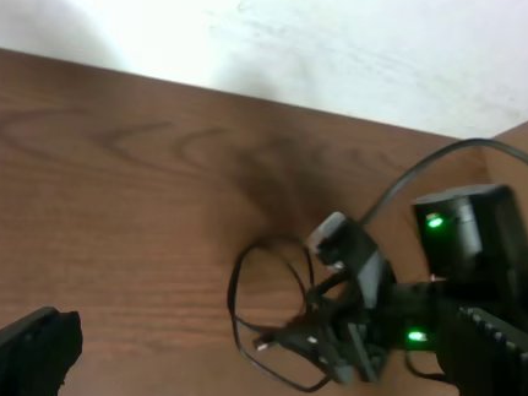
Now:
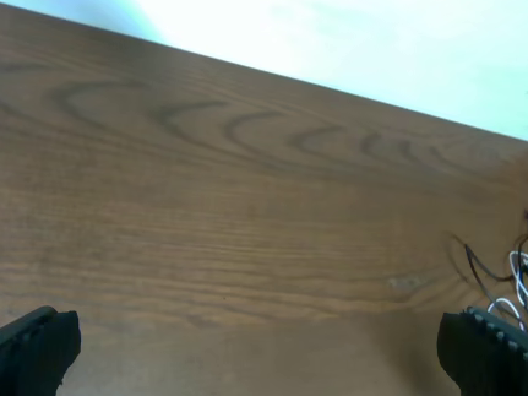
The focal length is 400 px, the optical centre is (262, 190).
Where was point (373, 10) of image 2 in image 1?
[309, 26]
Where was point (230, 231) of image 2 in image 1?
[186, 251]
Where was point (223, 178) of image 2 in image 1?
[175, 198]
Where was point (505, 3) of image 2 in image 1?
[431, 14]
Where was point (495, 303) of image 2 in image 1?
hidden
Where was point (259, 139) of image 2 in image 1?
[209, 156]
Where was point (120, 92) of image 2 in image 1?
[62, 119]
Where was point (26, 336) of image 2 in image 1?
on the gripper
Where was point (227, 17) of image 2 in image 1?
[167, 39]
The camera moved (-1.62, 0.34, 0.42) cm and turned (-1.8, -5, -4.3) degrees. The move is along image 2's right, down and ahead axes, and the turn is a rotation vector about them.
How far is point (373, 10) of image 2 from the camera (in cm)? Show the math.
Match in image 1: (309, 26)
Lens distortion: small
Corrected for the turn = (309, 26) rotated by (1.8, 5, 4.3) degrees = (359, 14)
Parallax in x = 359 - 373 = -14 px
Pixels from centre = 359 - 262 = 97 px
Depth = (focal length * move right - pixels from centre * move ahead) / parallax = (400 * (-1.62) - 97 * 0.42) / (-14) = (-648 - 40.74) / (-14) = -688.74 / (-14) = 49.2 cm
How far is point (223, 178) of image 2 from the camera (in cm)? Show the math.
Match in image 1: (175, 198)
Lens distortion: small
Corrected for the turn = (175, 198) rotated by (1.8, 5, 4.3) degrees = (211, 180)
Parallax in x = 211 - 223 = -12 px
Pixels from centre = 211 - 262 = -51 px
Depth = (focal length * move right - pixels from centre * move ahead) / parallax = (400 * (-1.62) - (-51) * 0.42) / (-12) = (-648 - (-21.42)) / (-12) = -626.58 / (-12) = 52.2 cm
